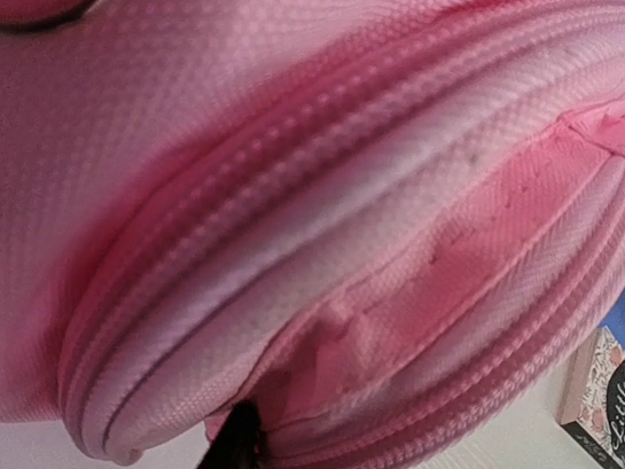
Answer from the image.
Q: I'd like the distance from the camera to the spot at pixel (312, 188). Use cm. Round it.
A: 6
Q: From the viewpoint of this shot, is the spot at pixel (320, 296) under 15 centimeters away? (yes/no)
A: yes
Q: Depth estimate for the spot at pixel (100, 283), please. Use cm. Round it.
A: 7
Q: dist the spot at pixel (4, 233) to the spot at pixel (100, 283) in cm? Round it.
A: 2
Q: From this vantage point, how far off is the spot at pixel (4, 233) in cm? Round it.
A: 6
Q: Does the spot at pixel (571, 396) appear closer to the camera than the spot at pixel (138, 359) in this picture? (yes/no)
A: no
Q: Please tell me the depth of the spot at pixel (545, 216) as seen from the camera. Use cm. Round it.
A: 8
